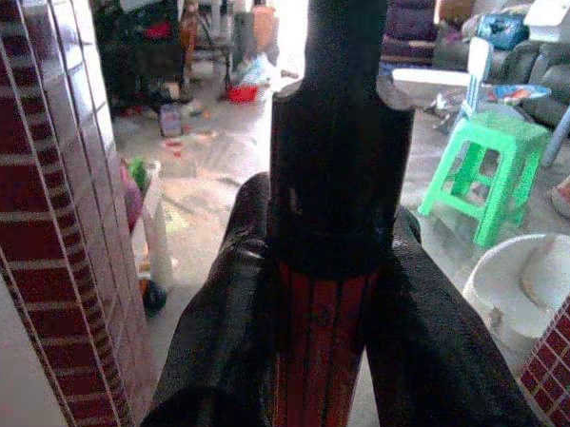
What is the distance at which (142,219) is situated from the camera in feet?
2.60

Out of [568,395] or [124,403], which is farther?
[568,395]

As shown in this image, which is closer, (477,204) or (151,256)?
(151,256)

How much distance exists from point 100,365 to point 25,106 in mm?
283

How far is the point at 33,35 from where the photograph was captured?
0.865ft

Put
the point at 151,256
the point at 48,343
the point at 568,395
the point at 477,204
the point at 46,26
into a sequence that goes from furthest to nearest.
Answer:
the point at 477,204, the point at 151,256, the point at 568,395, the point at 48,343, the point at 46,26

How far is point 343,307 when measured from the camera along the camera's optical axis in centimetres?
7.2

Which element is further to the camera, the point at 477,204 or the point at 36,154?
the point at 477,204

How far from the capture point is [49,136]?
11.41 inches

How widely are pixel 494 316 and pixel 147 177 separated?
0.98 meters

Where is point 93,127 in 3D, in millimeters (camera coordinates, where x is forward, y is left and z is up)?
(393, 192, 86)

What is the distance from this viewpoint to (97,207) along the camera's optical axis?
1.294 ft

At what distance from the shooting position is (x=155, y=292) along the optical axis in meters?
1.06

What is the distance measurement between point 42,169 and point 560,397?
106.0 cm

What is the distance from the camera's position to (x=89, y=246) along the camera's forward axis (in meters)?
0.36

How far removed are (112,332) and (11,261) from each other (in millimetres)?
142

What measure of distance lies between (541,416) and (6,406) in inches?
41.23

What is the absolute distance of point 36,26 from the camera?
26.7cm

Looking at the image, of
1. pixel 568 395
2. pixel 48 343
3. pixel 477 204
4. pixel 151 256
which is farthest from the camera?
pixel 477 204

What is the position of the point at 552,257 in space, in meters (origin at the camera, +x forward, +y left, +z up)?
(1.126, -0.785, -0.129)

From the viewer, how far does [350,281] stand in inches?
2.73

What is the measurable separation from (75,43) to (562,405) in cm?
110.2

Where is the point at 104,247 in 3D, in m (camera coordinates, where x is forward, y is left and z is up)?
(0.412, 0.190, -0.036)
